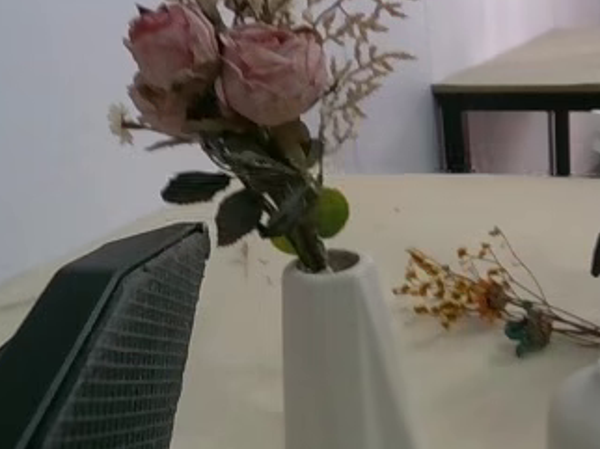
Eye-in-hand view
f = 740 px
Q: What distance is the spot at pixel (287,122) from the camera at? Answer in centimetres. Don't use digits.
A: Thirty-one centimetres.
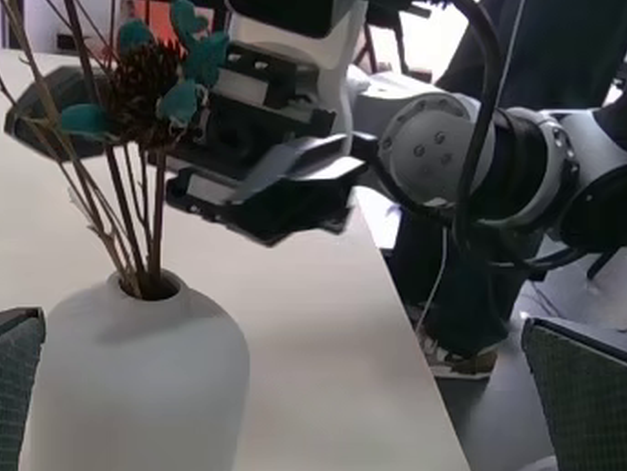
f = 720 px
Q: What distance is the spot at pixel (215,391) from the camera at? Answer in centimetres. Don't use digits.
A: Twenty-one centimetres.
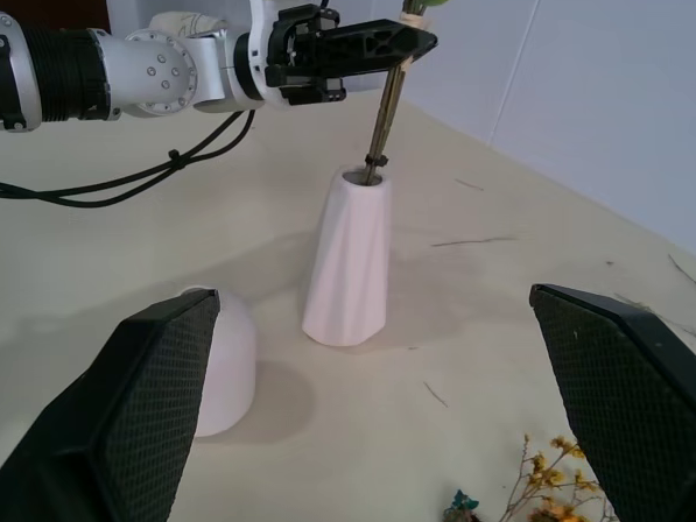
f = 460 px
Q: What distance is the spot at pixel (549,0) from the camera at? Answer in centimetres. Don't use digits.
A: Sixty-eight centimetres.
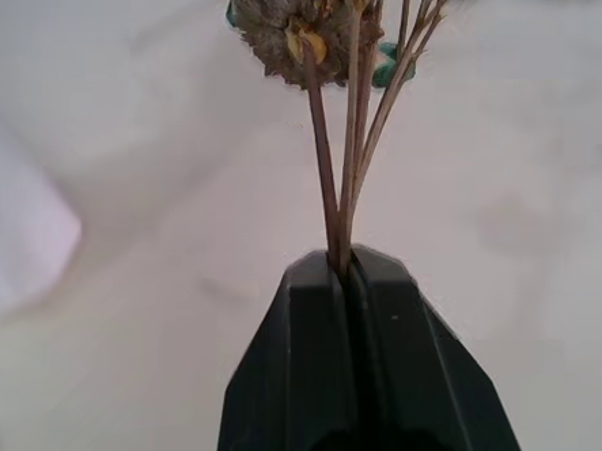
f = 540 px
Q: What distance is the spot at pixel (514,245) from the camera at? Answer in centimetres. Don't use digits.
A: Twenty-three centimetres.
